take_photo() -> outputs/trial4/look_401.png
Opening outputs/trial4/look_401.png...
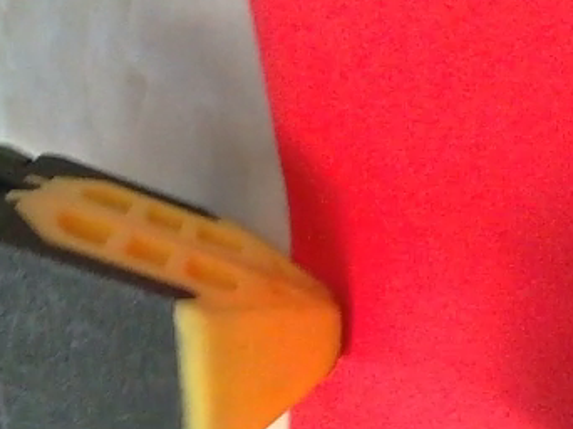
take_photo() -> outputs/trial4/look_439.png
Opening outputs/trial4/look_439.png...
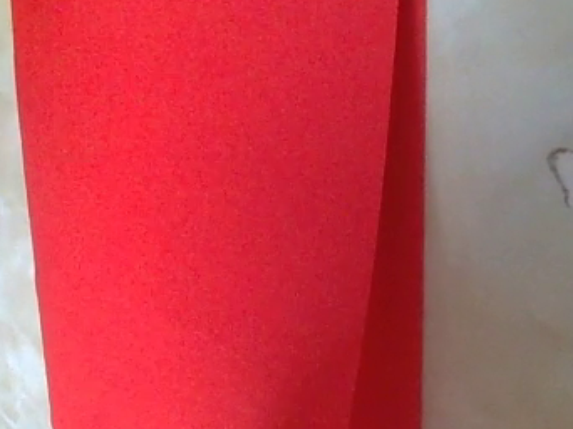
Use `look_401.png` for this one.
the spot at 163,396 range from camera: 10.9cm.
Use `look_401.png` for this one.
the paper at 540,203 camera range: 10.3cm.
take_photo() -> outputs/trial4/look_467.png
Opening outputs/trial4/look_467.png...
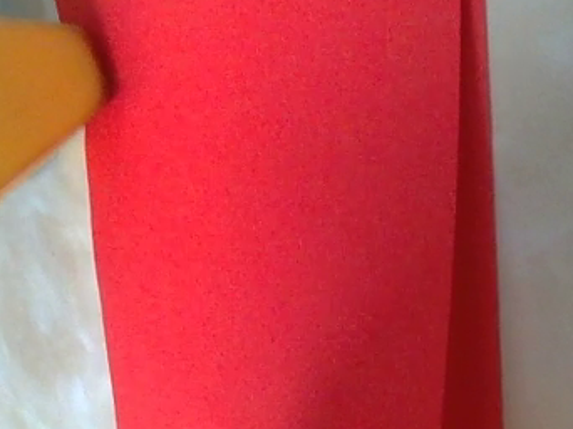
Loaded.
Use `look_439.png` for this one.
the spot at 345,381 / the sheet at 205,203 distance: 4.0cm.
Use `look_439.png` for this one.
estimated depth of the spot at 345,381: 10.4cm.
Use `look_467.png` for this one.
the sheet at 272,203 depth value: 10.4cm.
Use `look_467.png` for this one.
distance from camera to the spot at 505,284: 7.7cm.
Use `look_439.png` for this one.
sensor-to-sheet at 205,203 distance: 11.9cm.
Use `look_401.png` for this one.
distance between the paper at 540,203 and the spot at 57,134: 16.8cm.
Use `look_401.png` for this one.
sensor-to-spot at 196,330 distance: 10.5cm.
